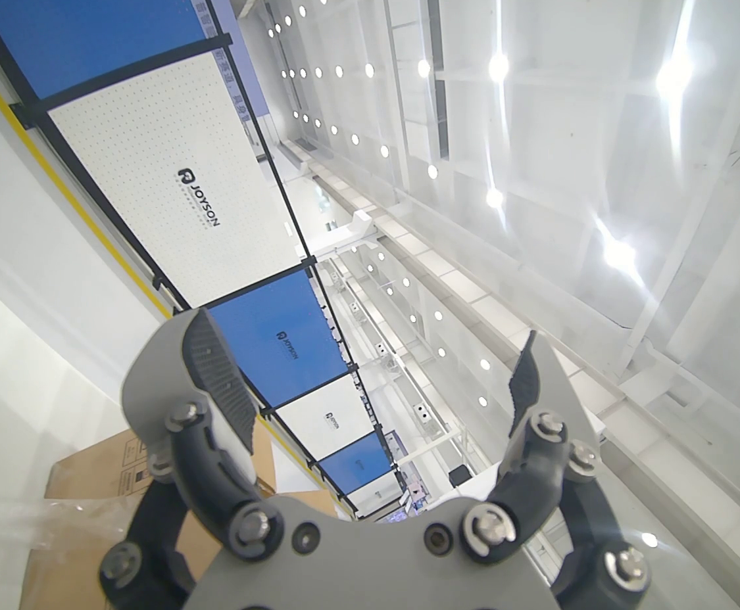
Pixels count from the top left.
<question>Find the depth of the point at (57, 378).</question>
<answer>0.42 metres</answer>
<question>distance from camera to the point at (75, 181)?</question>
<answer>1.78 metres</answer>
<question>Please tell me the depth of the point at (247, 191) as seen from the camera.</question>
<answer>2.17 metres</answer>
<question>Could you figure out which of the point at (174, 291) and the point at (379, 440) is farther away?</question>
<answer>the point at (379, 440)</answer>
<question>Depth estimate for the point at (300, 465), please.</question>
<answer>3.80 metres</answer>
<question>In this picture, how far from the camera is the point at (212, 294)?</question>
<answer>2.47 metres</answer>
